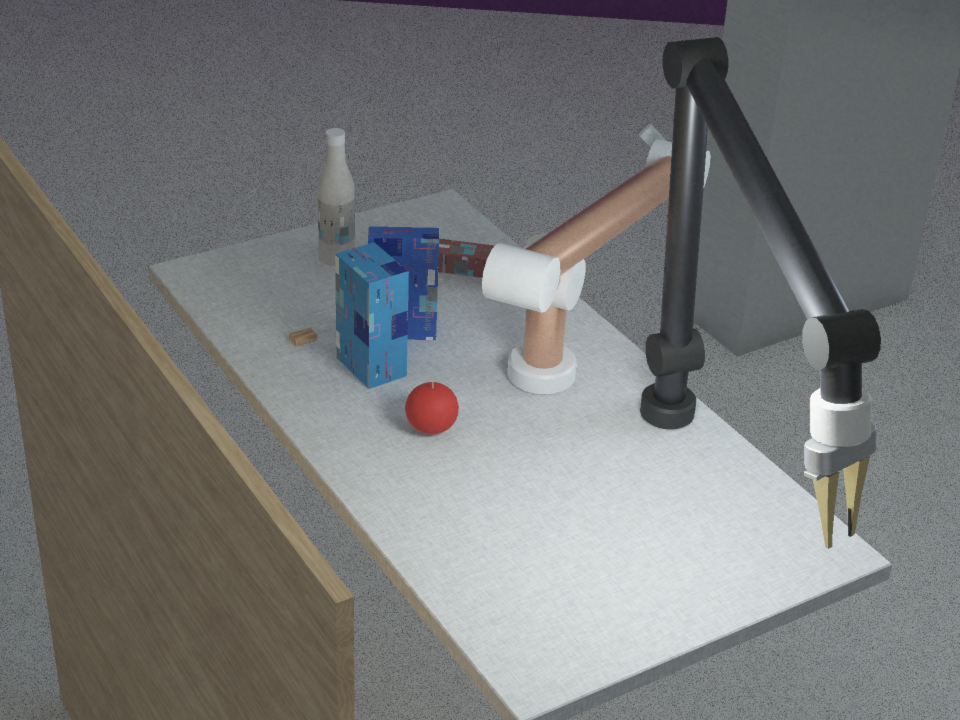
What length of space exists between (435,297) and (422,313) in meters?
0.04

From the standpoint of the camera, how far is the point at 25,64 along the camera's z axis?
5.40 meters

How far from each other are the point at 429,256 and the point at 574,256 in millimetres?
255

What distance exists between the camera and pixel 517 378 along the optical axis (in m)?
2.45

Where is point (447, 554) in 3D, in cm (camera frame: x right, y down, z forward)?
(-4.2, 25.3, 214.6)

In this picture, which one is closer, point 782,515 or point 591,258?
point 782,515

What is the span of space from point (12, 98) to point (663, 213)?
6.858 feet

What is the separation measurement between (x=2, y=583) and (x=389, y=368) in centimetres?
132.6

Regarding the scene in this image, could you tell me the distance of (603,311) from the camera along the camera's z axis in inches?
169.56

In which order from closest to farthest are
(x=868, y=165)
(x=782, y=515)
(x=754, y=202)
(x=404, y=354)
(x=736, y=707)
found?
(x=754, y=202)
(x=782, y=515)
(x=404, y=354)
(x=736, y=707)
(x=868, y=165)

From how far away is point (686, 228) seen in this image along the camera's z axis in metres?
2.24

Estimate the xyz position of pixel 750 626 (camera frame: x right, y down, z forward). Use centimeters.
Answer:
(33.9, 33.4, 206.3)

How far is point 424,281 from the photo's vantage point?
2495mm

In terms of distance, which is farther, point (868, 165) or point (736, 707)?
point (868, 165)

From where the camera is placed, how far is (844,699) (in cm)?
319.4

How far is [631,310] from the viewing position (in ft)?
14.16

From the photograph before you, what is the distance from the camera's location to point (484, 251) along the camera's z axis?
2.71 metres
